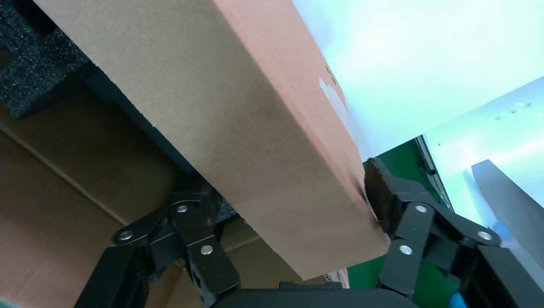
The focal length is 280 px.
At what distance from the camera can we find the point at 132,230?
105 mm

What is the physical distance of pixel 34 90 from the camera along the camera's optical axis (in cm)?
26.7

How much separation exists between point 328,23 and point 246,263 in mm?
344

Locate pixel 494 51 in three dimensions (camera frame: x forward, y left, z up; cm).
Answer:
(32.8, -26.3, 12.6)

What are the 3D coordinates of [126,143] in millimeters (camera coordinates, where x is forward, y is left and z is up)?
(399, 210, 20)

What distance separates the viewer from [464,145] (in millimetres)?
806

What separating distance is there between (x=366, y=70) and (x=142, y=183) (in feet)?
1.120

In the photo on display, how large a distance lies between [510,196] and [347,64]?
0.703 m

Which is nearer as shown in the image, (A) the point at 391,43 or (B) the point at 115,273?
(B) the point at 115,273

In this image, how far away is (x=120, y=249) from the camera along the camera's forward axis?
95mm

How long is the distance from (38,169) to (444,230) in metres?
0.365

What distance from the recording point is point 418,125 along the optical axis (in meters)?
0.383

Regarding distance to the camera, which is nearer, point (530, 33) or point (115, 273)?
point (115, 273)

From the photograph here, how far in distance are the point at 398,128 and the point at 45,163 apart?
43.2cm

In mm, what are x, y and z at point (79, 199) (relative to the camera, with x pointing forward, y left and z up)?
(319, 222, -49)

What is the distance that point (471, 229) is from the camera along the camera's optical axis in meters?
0.102

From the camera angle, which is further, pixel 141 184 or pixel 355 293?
pixel 141 184

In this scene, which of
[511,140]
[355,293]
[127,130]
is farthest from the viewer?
[511,140]

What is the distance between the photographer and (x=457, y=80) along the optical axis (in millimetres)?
348

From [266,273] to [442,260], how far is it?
12.86 inches

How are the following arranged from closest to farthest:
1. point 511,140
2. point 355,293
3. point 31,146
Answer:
point 355,293 → point 31,146 → point 511,140

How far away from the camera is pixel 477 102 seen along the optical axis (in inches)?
14.30

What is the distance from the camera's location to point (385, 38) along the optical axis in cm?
32.2
